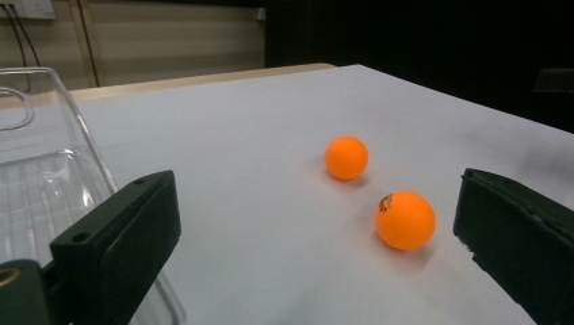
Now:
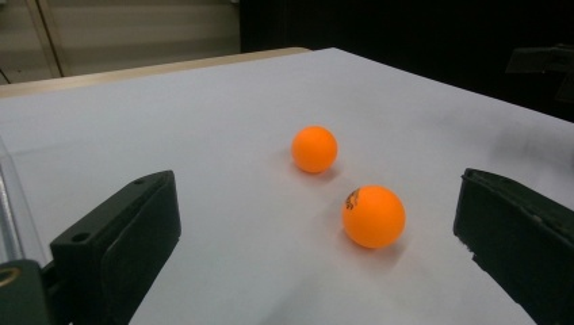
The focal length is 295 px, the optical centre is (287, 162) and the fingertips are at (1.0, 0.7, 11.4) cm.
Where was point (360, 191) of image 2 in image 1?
[393, 195]
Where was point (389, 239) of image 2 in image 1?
[420, 241]
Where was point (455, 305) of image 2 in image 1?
[484, 305]
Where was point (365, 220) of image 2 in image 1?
[397, 223]
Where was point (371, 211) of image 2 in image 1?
[404, 215]
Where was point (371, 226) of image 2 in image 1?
[404, 228]
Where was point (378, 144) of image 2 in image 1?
[406, 155]
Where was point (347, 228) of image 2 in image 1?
[379, 230]
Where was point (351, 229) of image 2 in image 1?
[383, 231]
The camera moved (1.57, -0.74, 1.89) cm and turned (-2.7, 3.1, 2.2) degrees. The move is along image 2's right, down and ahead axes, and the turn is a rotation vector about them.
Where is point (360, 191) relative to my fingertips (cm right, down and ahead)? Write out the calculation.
Match in image 1: (393, 195)
Lens distortion: small
Without the rotation = (393, 195) rotated by (2.7, -3.1, -2.2) degrees = (376, 177)
Shift in x = 376 − 360 = 16 px
Pixels from centre = 376 − 287 = 89 px
Depth = (focal length × move right − pixels from centre × move ahead) ÷ shift = (295 × 1.57 − 89 × 1.89) ÷ 16 = (463.15 − 168.21) ÷ 16 = 294.94 ÷ 16 = 18.4 cm
Right of the camera = (x − centre x) × depth ÷ focal length = (360 − 287) × 18.4 ÷ 295 = 4.6 cm
Down from the camera = (y − centre y) × depth ÷ focal length = (191 − 162) × 18.4 ÷ 295 = 1.8 cm
From the fingertips = (right, down, depth) − fingertips = (4.6, 1.8, 18.4) − (1.0, 0.7, 11.4) = (3.6, 1.1, 7.0) cm
Between the fingers? no
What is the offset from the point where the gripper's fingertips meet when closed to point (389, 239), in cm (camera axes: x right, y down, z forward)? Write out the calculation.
Match in image 1: (420, 241)
Lens distortion: small
Without the rotation = (420, 241) rotated by (2.7, -3.1, -2.2) degrees = (402, 220)
Shift in y = 220 − 239 = -19 px
Pixels from centre = 220 − 162 = 58 px
Depth = (focal length × move down − pixels from centre × move ahead) ÷ shift = (295 × (-0.74) − 58 × 1.89) ÷ (-19) = (-218.3 − 109.62) ÷ (-19) = -327.92 ÷ (-19) = 17.3 cm
Right of the camera = (x − centre x) × depth ÷ focal length = (389 − 287) × 17.3 ÷ 295 = 6.0 cm
Down from the camera = (y − centre y) × depth ÷ focal length = (239 − 162) × 17.3 ÷ 295 = 4.5 cm
From the fingertips = (right, down, depth) − fingertips = (6.0, 4.5, 17.3) − (1.0, 0.7, 11.4) = (5.0, 3.8, 5.9) cm
Between the fingers? no
